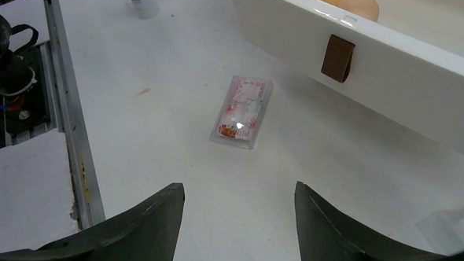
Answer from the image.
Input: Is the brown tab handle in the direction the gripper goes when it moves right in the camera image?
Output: Yes
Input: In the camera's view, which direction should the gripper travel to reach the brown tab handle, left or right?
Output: Right
